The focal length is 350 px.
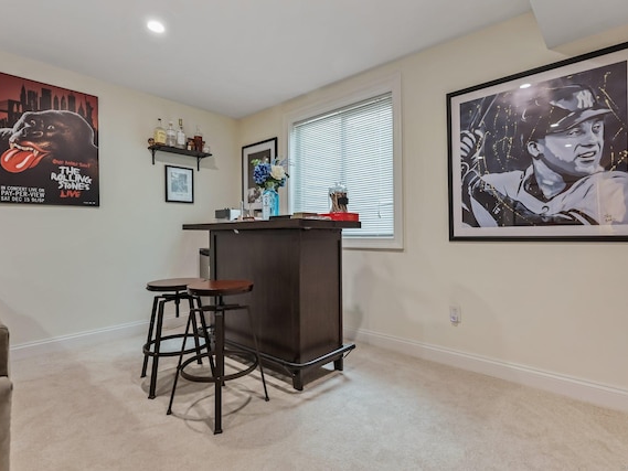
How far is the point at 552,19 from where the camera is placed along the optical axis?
6.05 ft

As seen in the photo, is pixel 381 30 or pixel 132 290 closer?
pixel 381 30

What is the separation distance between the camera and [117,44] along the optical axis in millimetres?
2693

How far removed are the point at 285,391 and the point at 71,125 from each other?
2881 mm

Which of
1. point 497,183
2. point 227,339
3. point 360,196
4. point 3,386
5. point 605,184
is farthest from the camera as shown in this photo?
point 360,196

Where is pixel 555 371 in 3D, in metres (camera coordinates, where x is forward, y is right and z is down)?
(2.13, 1.49, 0.83)

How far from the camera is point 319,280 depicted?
2330mm

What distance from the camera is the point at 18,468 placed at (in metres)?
1.52

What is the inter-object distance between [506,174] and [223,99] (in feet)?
9.42

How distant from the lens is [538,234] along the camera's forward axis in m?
2.18

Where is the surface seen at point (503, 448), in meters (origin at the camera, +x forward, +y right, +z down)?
(1.58, 0.87, 0.97)

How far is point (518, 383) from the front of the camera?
2254 mm

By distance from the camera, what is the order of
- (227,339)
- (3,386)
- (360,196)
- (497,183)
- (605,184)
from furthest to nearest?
(360,196) > (227,339) > (497,183) > (605,184) > (3,386)

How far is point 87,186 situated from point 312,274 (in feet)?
7.62

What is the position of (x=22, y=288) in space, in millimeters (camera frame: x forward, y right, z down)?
(2910, -2324, 423)

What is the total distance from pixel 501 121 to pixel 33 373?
12.0 ft

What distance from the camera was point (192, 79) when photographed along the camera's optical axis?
3.30 meters

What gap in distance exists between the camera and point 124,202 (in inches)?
137

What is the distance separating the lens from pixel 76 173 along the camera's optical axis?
10.4ft

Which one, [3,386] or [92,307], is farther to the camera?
[92,307]

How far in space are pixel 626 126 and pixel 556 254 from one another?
0.79 m

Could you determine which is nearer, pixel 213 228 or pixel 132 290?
pixel 213 228

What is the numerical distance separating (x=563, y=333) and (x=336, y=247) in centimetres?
150
